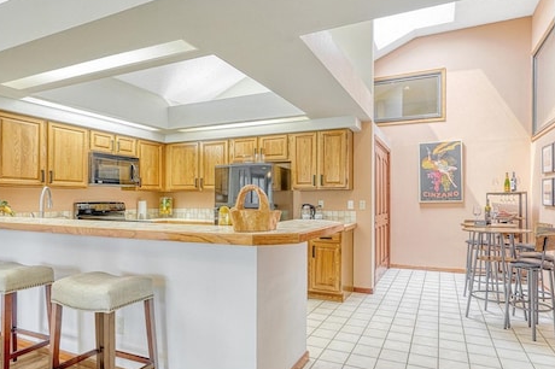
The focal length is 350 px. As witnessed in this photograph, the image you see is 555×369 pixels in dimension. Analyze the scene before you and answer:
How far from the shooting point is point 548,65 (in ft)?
15.7

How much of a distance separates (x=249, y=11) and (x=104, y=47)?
1102mm

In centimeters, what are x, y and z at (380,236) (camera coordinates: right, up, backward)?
(161, -83, -552)

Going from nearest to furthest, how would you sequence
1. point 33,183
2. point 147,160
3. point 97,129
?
point 33,183 → point 97,129 → point 147,160

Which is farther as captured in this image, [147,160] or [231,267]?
[147,160]

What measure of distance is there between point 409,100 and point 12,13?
5702 millimetres

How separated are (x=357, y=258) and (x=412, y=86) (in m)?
3.44

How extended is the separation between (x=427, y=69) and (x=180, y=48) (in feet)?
16.4

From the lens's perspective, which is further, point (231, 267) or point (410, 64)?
point (410, 64)

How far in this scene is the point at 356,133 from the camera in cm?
470

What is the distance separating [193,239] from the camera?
1777mm

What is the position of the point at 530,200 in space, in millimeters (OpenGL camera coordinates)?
(3811, -255, -5377)

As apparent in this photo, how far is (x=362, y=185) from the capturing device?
4.66 meters

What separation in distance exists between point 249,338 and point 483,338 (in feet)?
7.62

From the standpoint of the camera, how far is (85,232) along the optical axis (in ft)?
6.78

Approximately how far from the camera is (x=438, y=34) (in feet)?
20.1

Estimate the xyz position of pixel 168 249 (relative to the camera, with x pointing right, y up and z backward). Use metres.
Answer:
(-0.68, -0.40, -2.17)

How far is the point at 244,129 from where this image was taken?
200 inches

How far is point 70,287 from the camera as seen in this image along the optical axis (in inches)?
74.4

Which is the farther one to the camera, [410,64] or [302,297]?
[410,64]

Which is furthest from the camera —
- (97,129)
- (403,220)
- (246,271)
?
(403,220)

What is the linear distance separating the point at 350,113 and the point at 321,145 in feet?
1.87

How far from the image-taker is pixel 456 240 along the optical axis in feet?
19.2
